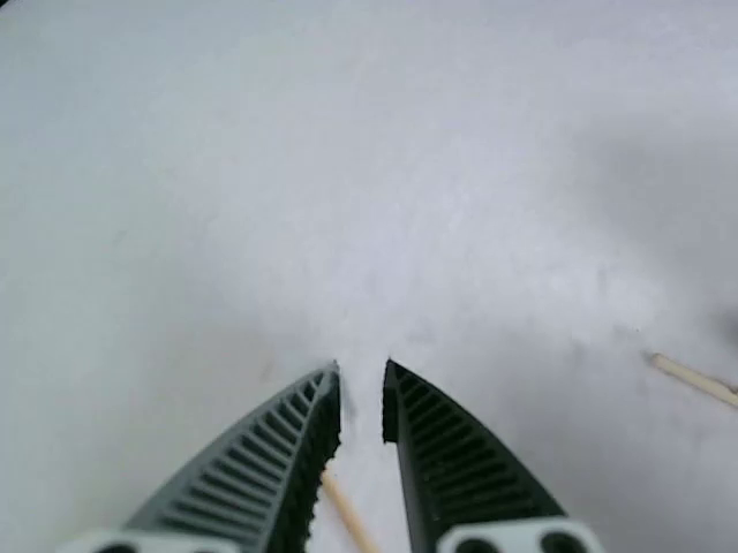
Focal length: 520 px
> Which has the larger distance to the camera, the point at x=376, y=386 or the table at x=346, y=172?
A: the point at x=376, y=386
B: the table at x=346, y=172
B: the table at x=346, y=172
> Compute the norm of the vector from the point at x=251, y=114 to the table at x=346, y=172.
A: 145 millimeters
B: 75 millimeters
B: 75 millimeters
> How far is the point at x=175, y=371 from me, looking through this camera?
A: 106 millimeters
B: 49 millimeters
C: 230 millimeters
C: 230 millimeters
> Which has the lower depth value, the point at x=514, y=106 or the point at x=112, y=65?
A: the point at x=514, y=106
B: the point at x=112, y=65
A: the point at x=514, y=106
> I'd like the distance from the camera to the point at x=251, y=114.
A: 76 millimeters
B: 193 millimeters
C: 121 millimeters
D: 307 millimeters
D: 307 millimeters
